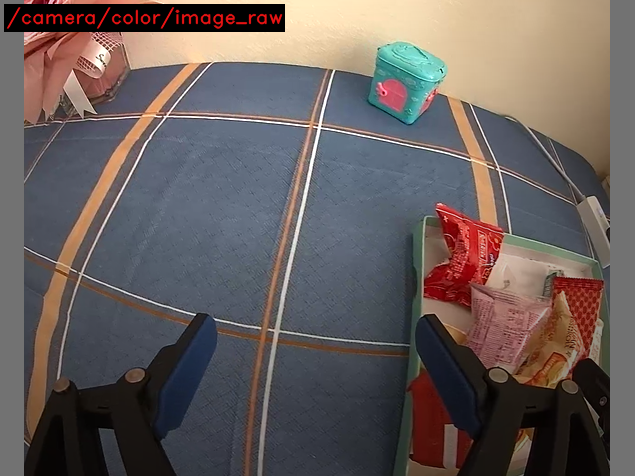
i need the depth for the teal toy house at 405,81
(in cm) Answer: 28.9
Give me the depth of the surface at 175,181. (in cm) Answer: 26.3
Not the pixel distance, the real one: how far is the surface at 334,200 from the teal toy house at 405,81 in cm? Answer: 17.6
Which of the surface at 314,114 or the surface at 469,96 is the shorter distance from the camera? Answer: surface at 314,114
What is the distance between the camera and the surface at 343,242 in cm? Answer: 24.8
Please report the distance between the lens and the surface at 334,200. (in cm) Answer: 26.7
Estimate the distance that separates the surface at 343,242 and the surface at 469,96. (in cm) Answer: 36.9
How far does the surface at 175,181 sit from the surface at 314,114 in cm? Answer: 18.0
